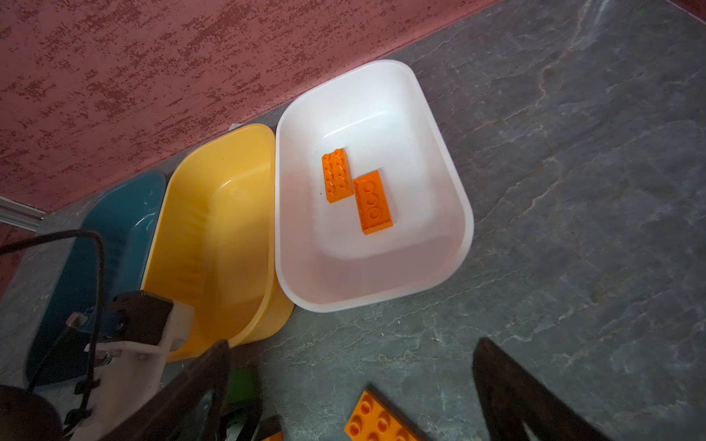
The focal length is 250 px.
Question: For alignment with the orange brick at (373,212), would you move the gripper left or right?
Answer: right

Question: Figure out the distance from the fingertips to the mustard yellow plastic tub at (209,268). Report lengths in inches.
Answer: about 11.6 inches

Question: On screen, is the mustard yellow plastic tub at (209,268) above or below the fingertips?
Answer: above

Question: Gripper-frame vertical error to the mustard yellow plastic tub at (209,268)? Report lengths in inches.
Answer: 4.7 inches down

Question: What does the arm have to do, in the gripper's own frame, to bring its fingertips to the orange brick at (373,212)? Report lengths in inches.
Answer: 1.1 inches right, 1.1 inches down, 6.7 inches forward

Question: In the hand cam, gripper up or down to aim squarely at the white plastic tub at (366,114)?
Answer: up

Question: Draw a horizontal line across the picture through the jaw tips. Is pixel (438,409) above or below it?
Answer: below

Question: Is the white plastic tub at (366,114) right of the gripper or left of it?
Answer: right

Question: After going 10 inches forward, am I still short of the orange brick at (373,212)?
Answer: nope

